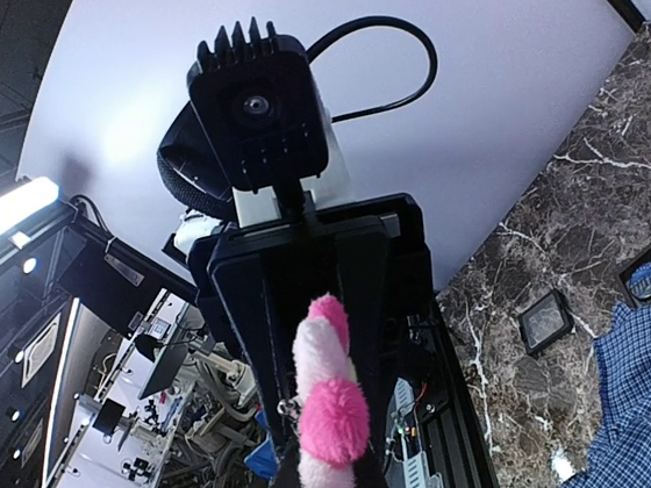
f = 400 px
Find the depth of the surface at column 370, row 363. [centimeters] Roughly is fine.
The depth is 12cm.
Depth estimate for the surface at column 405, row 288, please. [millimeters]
Roughly 173mm from the viewpoint.
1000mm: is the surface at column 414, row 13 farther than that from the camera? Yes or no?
No
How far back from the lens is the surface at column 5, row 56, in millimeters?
Somewhere near 2108mm.
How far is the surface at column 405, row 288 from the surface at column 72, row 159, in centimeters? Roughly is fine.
Best guess: 82cm.
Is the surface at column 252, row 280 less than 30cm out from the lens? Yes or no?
Yes
